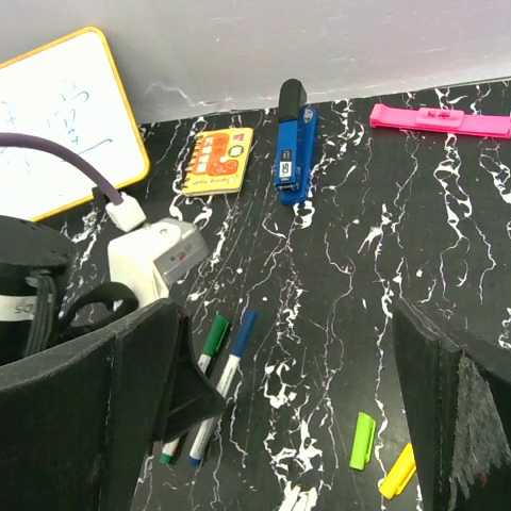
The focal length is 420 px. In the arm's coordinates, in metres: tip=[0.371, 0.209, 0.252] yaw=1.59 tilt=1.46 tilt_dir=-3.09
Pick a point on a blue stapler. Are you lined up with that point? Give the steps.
Blue stapler: at (297, 117)
Spot straight below the gripper: (379, 428)
Error right in the picture ≈ -0.048 m
Error up in the picture ≈ 0.329 m
Picture right, in the arm's axes = (cos(yaw), sin(yaw)) = (cos(1.59), sin(1.59)) = (-0.019, 1.000)
Picture up, in the arm's axes = (-sin(yaw), cos(yaw)) = (-1.000, -0.019)
Move = error right * picture right + error up * picture up = -0.048 * (-0.019, 1.000) + 0.329 * (-1.000, -0.019) = (-0.328, -0.054) m
Target = tip + move = (0.371, 0.209) + (-0.328, -0.054) = (0.043, 0.155) m
Distance to move = sqrt((-0.328)^2 + (-0.054)^2) = 0.332 m
Lined up (within 0.02 m)? 0.332 >= 0.02, so no
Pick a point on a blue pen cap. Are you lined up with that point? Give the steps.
Blue pen cap: at (249, 316)
Spot straight below the gripper: (379, 428)
Error right in the picture ≈ -0.105 m
Error up in the picture ≈ 0.102 m
Picture right, in the arm's axes = (cos(yaw), sin(yaw)) = (cos(1.59), sin(1.59)) = (-0.019, 1.000)
Picture up, in the arm's axes = (-sin(yaw), cos(yaw)) = (-1.000, -0.019)
Move = error right * picture right + error up * picture up = -0.105 * (-0.019, 1.000) + 0.102 * (-1.000, -0.019) = (-0.100, -0.107) m
Target = tip + move = (0.371, 0.209) + (-0.100, -0.107) = (0.271, 0.102) m
Distance to move = sqrt((-0.100)^2 + (-0.107)^2) = 0.146 m
Lined up (within 0.02 m)? 0.146 >= 0.02, so no
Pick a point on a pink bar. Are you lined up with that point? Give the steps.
Pink bar: at (427, 119)
Spot straight below the gripper: (379, 428)
Error right in the picture ≈ 0.093 m
Error up in the picture ≈ 0.319 m
Picture right, in the arm's axes = (cos(yaw), sin(yaw)) = (cos(1.59), sin(1.59)) = (-0.019, 1.000)
Picture up, in the arm's axes = (-sin(yaw), cos(yaw)) = (-1.000, -0.019)
Move = error right * picture right + error up * picture up = 0.093 * (-0.019, 1.000) + 0.319 * (-1.000, -0.019) = (-0.321, 0.087) m
Target = tip + move = (0.371, 0.209) + (-0.321, 0.087) = (0.050, 0.296) m
Distance to move = sqrt((-0.321)^2 + 0.087^2) = 0.333 m
Lined up (within 0.02 m)? 0.333 >= 0.02, so no
